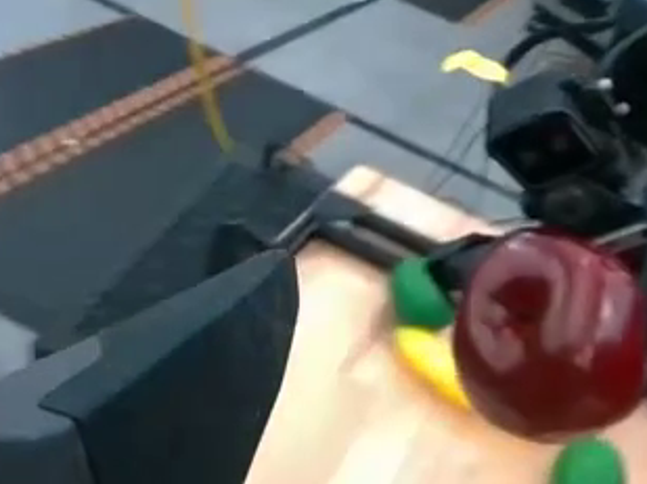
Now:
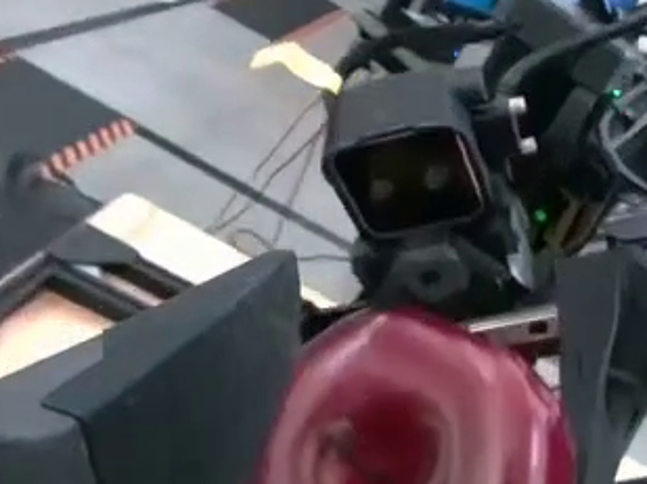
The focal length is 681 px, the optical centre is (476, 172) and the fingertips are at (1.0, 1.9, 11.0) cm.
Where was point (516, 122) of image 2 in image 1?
[608, 96]
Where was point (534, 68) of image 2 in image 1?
[624, 52]
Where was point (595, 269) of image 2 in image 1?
out of view
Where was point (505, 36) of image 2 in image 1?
[617, 25]
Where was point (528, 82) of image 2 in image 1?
[621, 64]
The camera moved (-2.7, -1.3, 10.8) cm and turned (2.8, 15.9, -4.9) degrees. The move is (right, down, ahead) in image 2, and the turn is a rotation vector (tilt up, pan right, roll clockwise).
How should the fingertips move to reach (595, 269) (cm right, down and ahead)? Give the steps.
In image 1: out of view, so can't triangulate
Depth by eye: about 19.8 cm
Right of the camera = (x - centre x) * depth / focal length = (595 - 476) * 19.8 / 681 = 3.5 cm
Down from the camera = (y - centre y) * depth / focal length = (269 - 172) * 19.8 / 681 = 2.8 cm
From the fingertips = (right, down, depth) - fingertips = (3.5, 2.8, 19.8) - (1.0, 1.9, 11.0) = (2.5, 0.9, 8.8) cm
Between the fingers? no
